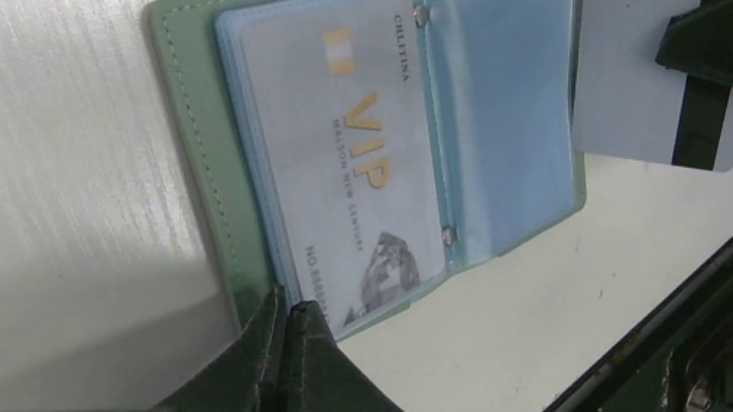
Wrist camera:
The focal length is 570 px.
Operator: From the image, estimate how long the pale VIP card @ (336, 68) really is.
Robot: 8.8 centimeters.
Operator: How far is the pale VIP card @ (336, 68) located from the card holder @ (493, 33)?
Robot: 6.1 centimeters.
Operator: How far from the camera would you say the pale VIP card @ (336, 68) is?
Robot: 14.7 centimeters.
